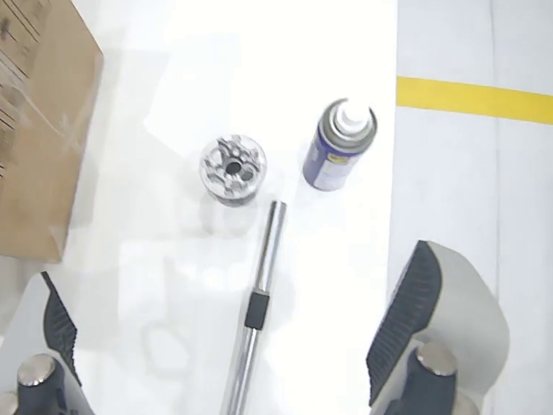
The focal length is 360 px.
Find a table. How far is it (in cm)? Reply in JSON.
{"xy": [238, 28], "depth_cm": 38.9}
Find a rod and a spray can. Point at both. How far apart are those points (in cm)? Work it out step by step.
Rod: at (268, 258), depth ≈ 34.7 cm
Spray can: at (333, 160), depth ≈ 28.5 cm
Offset in the image plane ≈ 9.7 cm
Depth offset = 34.7 - 28.5 = 6.2 cm
Total distance = sqrt(offset in the image plane^2 + depth offset^2) = sqrt(9.7^2 + 6.2^2) = 11.5 cm
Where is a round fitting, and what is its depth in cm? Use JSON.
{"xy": [231, 169], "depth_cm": 31.0}
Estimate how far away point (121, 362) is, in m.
0.344
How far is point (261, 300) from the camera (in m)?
0.328
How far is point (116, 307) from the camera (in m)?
0.352
